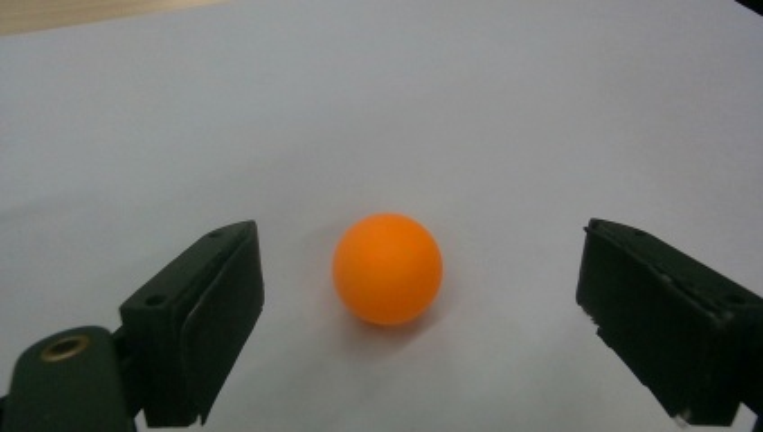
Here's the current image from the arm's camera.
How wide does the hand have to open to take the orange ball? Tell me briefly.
My estimate is 39 millimetres.

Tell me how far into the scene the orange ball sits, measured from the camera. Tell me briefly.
129 millimetres, roughly.

